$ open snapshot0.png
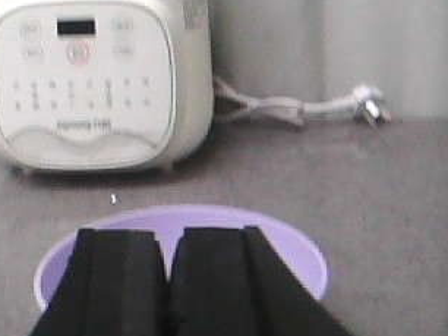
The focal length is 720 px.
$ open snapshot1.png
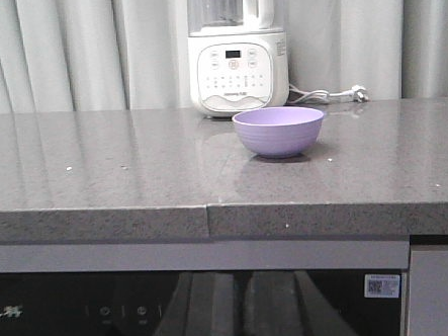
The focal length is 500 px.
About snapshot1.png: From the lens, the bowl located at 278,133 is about 0.676 m away.
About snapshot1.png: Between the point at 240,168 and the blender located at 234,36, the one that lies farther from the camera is the blender located at 234,36.
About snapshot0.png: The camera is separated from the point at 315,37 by 0.752 m.
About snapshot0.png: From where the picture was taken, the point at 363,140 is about 0.697 m away.
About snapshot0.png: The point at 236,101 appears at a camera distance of 0.757 m.
